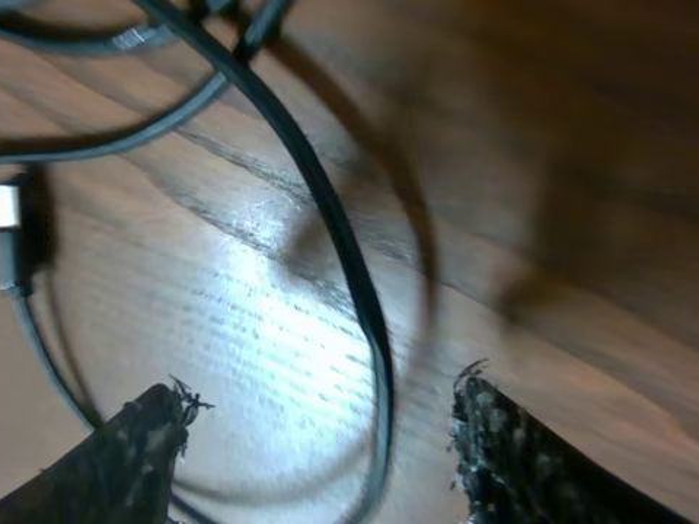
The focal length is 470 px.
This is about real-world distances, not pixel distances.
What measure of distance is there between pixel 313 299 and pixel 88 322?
0.253 ft

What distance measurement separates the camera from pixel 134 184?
0.391ft

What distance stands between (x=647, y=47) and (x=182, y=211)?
104 millimetres

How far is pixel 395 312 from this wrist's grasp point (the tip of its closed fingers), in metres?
0.04

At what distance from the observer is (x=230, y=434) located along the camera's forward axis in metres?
0.15

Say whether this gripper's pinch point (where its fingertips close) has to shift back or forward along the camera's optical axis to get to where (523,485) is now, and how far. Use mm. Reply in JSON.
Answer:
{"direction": "back", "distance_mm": 27}

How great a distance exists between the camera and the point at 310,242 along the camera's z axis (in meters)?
0.12

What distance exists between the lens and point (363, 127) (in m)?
0.10

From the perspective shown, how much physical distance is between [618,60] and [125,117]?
0.348 feet

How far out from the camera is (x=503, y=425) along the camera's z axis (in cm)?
8.0

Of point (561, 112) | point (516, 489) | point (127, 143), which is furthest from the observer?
point (127, 143)

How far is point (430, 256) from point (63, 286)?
4.37 inches

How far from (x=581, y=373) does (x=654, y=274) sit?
1.09 inches

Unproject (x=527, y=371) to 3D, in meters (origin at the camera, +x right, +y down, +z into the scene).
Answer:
(0.042, 0.026, 0.117)

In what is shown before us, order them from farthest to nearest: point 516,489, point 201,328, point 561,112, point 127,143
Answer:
point 201,328
point 127,143
point 561,112
point 516,489

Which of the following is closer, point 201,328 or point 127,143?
point 127,143

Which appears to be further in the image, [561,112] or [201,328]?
[201,328]

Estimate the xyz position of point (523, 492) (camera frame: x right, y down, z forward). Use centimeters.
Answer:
(2.4, 3.2, 6.7)

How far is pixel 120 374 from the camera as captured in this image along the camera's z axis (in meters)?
0.15

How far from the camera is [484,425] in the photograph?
81 millimetres

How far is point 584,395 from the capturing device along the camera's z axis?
11.6 cm

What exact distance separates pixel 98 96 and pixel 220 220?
4.3cm

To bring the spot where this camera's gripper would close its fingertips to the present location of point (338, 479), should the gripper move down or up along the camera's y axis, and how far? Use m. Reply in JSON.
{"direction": "down", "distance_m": 0.033}

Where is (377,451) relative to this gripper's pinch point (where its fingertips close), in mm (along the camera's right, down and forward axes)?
(16, 21, 43)

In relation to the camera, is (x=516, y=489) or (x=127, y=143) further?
(x=127, y=143)

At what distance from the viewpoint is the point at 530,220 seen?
0.10 meters

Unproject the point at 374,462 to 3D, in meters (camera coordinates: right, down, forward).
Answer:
(0.007, 0.059, 0.140)
